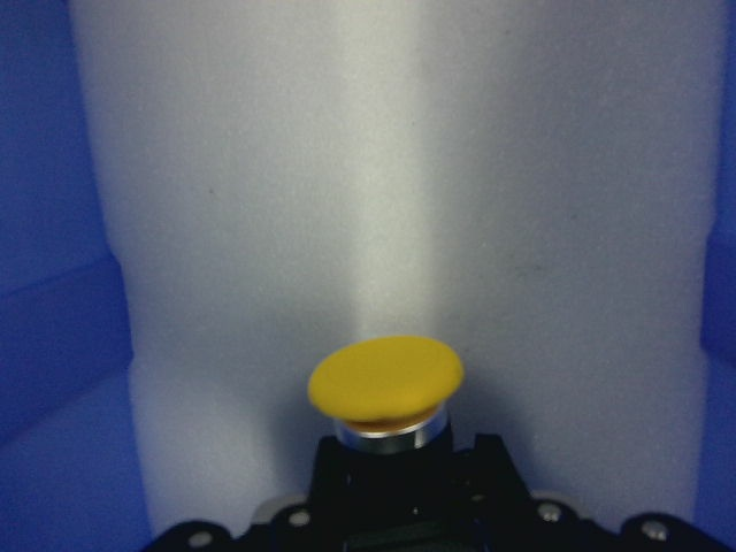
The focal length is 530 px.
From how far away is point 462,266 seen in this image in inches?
6.06

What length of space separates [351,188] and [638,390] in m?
0.10

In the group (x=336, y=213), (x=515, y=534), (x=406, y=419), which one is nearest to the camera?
(x=515, y=534)

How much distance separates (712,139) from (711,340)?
0.178 ft

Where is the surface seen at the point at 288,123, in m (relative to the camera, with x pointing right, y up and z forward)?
(-0.023, 0.043, 0.149)

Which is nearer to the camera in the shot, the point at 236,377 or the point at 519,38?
the point at 519,38

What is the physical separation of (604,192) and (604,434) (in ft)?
0.24

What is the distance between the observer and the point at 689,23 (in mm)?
136

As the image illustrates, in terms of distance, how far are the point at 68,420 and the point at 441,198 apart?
0.12 metres

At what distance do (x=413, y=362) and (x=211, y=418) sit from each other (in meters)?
0.07

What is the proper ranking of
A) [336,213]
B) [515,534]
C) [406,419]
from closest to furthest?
[515,534] → [406,419] → [336,213]

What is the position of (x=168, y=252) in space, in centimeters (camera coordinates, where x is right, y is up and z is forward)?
(-6.0, 0.7, 15.8)

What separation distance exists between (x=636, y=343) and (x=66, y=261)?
0.16m

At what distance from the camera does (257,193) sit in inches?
6.05

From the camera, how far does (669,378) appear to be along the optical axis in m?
0.15

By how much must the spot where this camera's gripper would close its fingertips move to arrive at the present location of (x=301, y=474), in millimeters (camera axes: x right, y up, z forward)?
(-34, -6, 10)

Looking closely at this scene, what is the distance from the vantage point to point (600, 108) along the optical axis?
14.2 centimetres

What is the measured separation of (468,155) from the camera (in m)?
0.15

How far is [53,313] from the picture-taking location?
5.20 inches

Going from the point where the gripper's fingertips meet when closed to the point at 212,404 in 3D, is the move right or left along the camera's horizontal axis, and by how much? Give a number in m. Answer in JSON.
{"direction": "left", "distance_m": 0.061}

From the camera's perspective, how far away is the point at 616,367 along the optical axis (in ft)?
0.51

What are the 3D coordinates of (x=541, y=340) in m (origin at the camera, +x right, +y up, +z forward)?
(0.050, -0.019, 0.156)

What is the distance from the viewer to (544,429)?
0.16m

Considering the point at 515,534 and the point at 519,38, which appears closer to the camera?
the point at 515,534

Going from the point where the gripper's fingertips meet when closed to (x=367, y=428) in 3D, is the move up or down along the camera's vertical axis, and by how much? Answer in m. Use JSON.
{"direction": "up", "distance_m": 0.020}

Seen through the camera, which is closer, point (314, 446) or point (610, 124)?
point (610, 124)

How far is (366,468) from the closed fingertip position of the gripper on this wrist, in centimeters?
3.3
